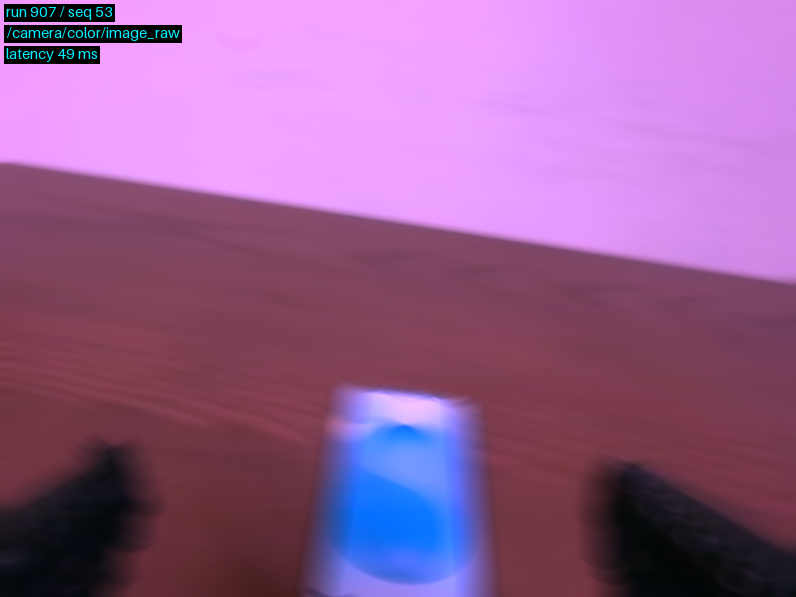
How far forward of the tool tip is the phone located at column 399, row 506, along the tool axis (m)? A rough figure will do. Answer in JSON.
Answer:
{"answer_m": 0.13}
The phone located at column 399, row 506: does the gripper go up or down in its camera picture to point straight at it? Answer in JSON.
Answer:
{"answer": "down"}
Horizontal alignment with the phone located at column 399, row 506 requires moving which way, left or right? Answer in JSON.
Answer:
{"answer": "right"}
